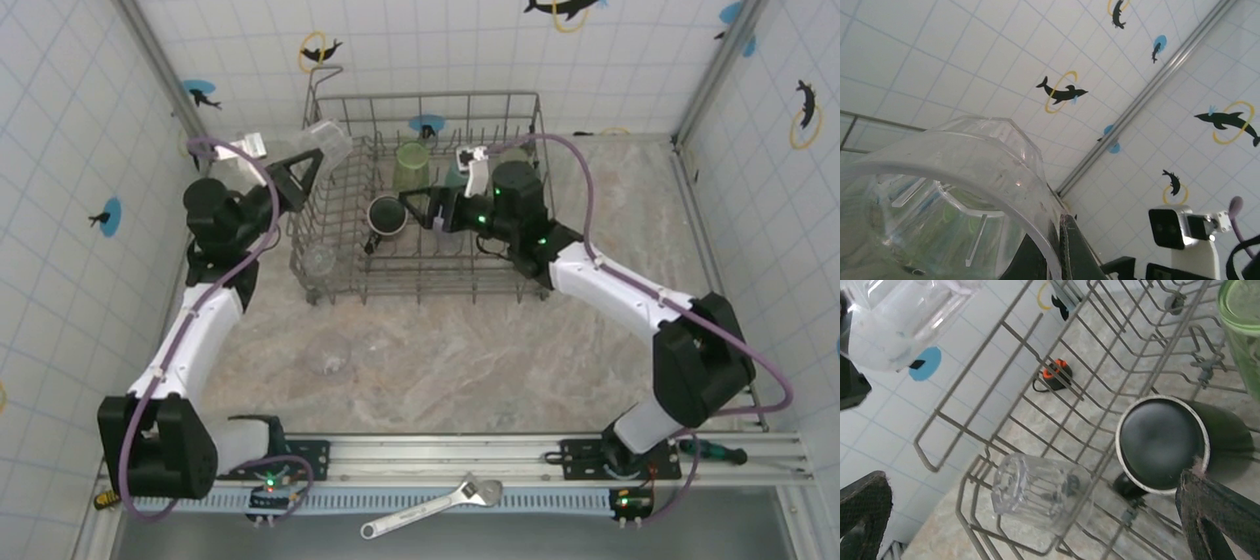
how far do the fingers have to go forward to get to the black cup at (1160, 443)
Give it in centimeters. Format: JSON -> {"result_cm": 12.3}
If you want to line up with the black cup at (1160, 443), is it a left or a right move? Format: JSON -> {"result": "right"}
